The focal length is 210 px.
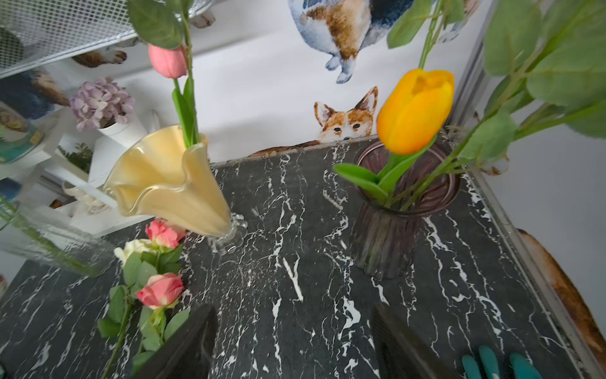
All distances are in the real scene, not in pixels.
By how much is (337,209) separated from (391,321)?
36.4 centimetres

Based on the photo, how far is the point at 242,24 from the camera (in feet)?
1.26

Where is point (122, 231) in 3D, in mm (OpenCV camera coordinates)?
(-455, 98, 563)

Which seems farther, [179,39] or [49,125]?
[49,125]

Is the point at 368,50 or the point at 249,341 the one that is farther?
the point at 368,50

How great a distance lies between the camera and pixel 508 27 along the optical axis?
5.20 inches

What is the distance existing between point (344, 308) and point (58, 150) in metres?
0.80

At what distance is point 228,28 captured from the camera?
0.39 m

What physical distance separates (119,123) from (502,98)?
533 mm

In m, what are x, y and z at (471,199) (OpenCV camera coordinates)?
(0.329, 0.013, 0.392)

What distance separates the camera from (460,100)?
454 mm

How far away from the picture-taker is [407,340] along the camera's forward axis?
0.07 meters

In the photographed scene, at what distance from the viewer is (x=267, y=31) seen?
15.39 inches

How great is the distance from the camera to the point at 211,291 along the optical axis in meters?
0.42

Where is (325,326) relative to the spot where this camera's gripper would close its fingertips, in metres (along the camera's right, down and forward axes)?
(0.050, 0.150, 0.244)

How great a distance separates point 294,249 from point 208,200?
18.5 cm

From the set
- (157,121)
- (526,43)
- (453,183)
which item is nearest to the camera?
(526,43)

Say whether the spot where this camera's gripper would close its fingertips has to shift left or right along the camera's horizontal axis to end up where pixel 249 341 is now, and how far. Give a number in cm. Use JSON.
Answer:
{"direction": "left", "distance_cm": 7.5}

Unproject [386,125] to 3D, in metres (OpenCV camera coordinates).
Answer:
(0.073, -0.050, 0.168)

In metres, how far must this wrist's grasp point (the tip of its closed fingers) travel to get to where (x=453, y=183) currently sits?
0.18

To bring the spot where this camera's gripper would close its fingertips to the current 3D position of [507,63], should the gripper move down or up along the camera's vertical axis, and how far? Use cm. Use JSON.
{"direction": "up", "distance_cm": 12.8}

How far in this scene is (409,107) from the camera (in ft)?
0.49

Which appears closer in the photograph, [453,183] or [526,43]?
[526,43]

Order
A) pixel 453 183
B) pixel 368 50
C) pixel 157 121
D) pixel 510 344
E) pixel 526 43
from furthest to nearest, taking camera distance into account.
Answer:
pixel 157 121 > pixel 368 50 > pixel 510 344 > pixel 453 183 > pixel 526 43

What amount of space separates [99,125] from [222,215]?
0.27 meters

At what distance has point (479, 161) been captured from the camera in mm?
164

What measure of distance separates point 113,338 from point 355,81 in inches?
27.20
